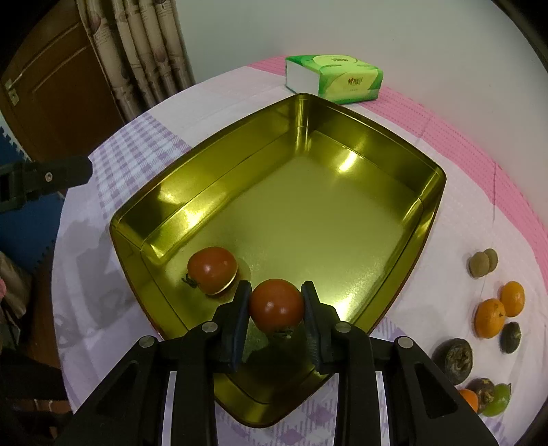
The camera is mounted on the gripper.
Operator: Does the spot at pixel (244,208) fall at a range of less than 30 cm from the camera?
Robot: yes
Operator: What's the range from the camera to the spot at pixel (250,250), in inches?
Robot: approximately 6.4 in
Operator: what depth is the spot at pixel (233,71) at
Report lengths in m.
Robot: approximately 0.361 m
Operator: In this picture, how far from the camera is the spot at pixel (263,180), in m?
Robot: approximately 0.192 m
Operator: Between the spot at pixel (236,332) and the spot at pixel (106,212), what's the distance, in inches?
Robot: approximately 9.1 in
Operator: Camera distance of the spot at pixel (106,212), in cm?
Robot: approximately 19.3 cm
